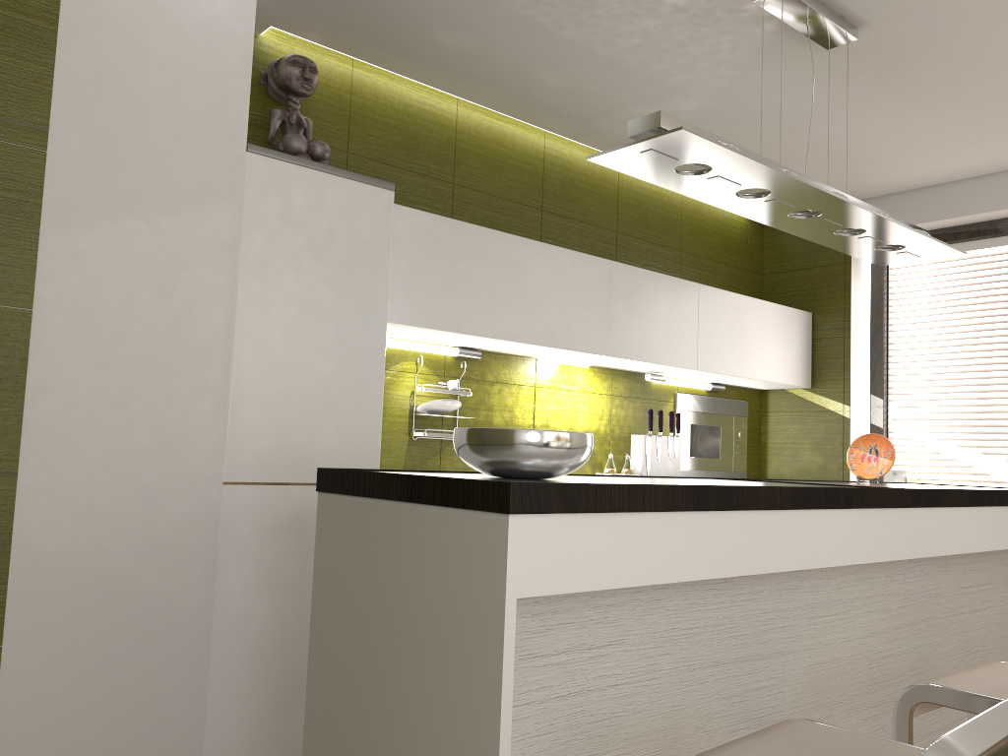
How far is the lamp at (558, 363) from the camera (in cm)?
412.6
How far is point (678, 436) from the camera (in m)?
4.420
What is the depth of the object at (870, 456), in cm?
333.4
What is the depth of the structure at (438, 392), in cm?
359.1
